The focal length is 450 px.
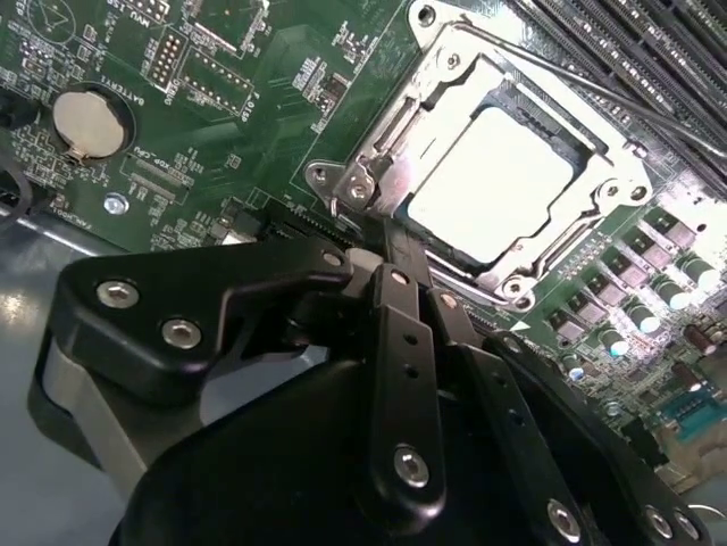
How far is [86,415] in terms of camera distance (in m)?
0.07

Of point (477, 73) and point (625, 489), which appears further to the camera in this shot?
point (477, 73)

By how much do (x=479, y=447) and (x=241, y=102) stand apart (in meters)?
0.12

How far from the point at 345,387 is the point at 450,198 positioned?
85 mm

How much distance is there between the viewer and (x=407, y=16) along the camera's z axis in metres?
0.13

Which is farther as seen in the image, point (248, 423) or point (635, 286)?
point (635, 286)

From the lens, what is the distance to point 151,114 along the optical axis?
0.453 ft

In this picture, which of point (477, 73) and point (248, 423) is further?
point (477, 73)

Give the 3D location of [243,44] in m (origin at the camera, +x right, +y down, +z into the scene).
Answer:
(-0.034, -0.065, 0.129)

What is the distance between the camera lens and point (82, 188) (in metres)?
0.15

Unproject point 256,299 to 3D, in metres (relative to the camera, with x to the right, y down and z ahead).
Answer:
(-0.021, 0.006, 0.091)

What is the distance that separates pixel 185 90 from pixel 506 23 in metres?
0.10

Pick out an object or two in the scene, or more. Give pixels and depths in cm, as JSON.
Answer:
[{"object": "green motherboard", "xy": [228, 68], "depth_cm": 13.2}, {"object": "cpu", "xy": [489, 188], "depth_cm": 14.5}, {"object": "coin battery", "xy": [90, 124], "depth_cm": 13.3}]

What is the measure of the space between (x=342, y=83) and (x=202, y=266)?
7.7cm

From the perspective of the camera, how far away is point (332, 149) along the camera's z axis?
146 mm

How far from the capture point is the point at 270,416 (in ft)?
0.23

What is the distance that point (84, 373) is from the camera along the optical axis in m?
0.07

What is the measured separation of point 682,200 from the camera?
0.16 m
